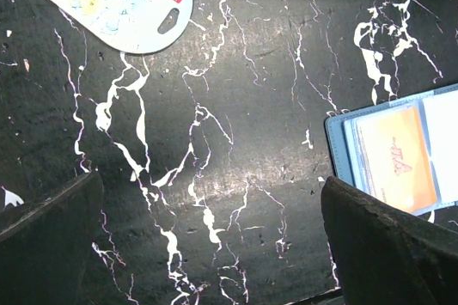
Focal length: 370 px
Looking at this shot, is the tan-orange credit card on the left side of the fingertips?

No.

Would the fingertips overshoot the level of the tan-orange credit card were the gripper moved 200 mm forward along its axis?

Yes.

